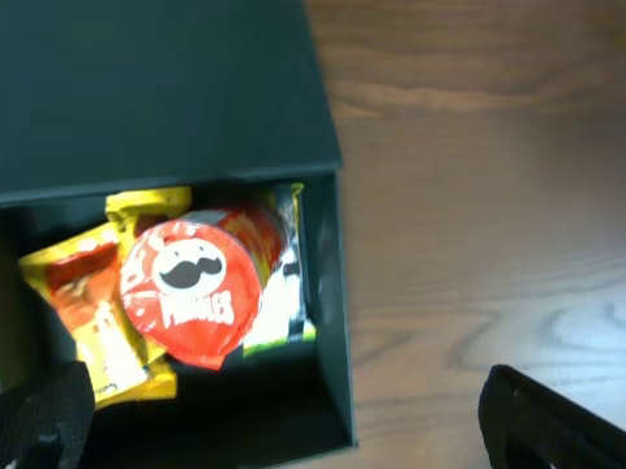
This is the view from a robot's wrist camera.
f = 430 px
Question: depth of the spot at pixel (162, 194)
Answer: 0.269 m

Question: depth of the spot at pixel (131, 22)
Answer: 0.233 m

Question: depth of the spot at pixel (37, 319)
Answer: 0.264 m

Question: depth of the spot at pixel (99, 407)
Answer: 0.268 m

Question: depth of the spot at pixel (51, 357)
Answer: 0.277 m

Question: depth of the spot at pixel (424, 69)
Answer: 0.332 m

